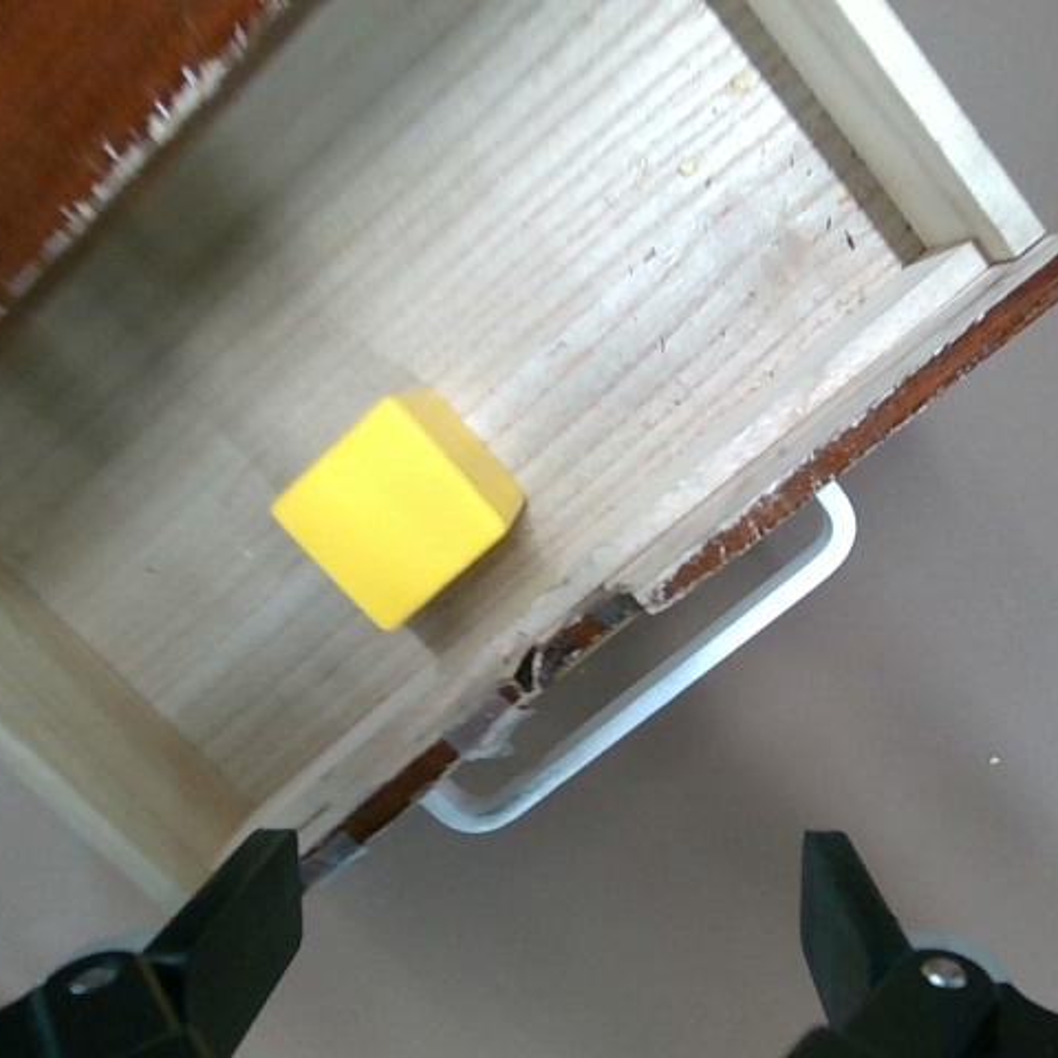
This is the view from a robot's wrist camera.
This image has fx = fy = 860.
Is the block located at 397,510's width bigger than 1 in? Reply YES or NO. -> YES
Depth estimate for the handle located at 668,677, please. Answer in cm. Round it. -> 27 cm, roughly.
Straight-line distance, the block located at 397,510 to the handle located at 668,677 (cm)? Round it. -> Approximately 10 cm.
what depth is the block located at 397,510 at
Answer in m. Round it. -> It's 0.24 m away.
